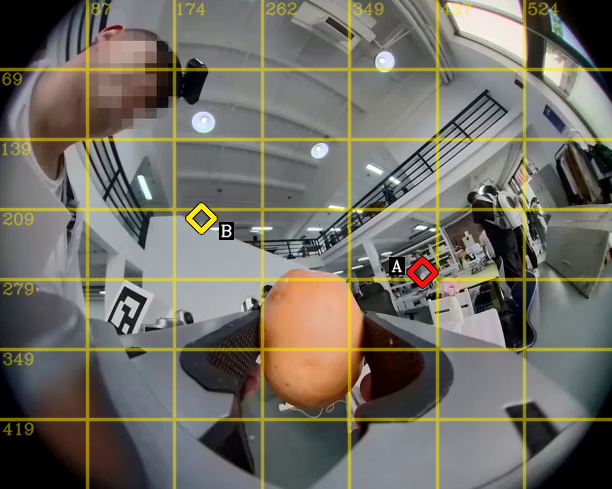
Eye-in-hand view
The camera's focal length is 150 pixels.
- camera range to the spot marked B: 5.9 m
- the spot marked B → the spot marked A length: 8.4 m
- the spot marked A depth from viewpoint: 3.1 m
